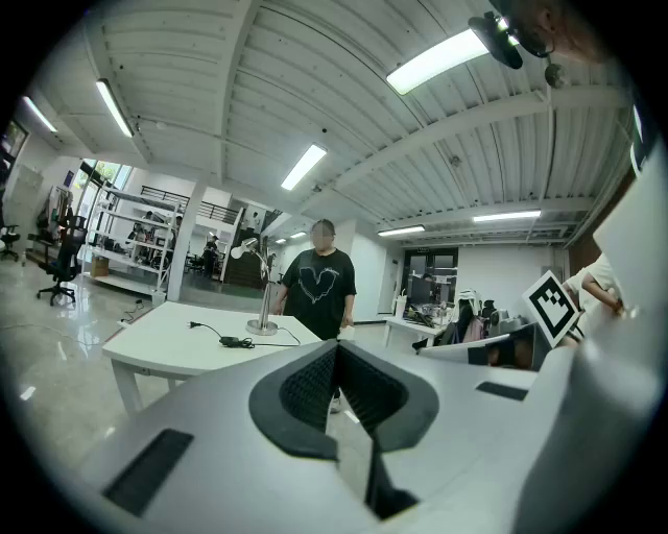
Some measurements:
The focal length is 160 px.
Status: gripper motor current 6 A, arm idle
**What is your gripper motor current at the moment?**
My gripper motor current is 6 A.

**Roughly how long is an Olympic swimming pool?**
50 metres

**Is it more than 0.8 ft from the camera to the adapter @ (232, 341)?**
Yes

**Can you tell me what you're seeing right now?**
I see a bright, open workspace with a white table holding a lamp, a person standing behind it, and dark gripper jaws in the foreground.

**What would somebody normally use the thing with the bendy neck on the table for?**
Lighting up a work area

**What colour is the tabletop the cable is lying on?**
The tabletop is white.

